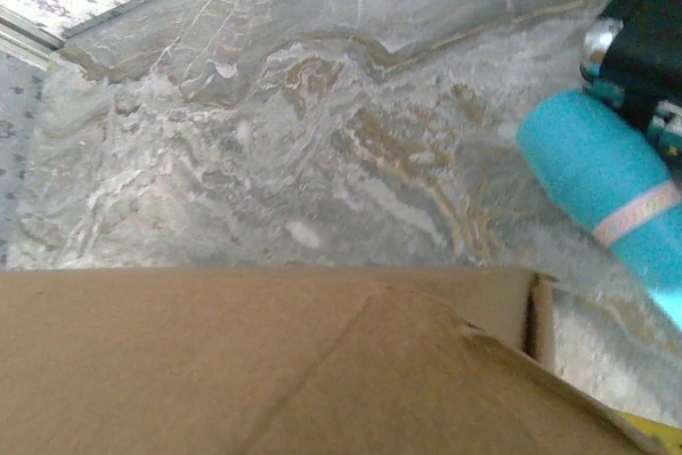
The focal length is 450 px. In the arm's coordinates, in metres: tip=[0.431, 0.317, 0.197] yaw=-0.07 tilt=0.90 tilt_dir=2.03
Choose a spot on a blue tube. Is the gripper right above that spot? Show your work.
Blue tube: pixel (602, 179)
Going straight down, the gripper lands at: (501, 376)
Gap right in the picture: about 0.061 m
Gap up in the picture: about 0.081 m
Picture right, in the arm's axes = (cos(yaw), sin(yaw)) = (cos(-0.07), sin(-0.07)) = (0.998, -0.070)
Picture up, in the arm's axes = (-sin(yaw), cos(yaw)) = (0.070, 0.998)
Move = gap right * picture right + gap up * picture up = 0.061 * (0.998, -0.070) + 0.081 * (0.070, 0.998) = (0.067, 0.077) m
Goal = tip + move = (0.431, 0.317) + (0.067, 0.077) = (0.498, 0.394) m
Length of the move = sqrt(0.067^2 + 0.077^2) = 0.102 m
Lined up (within 0.02 m)? 0.102 >= 0.02, so no
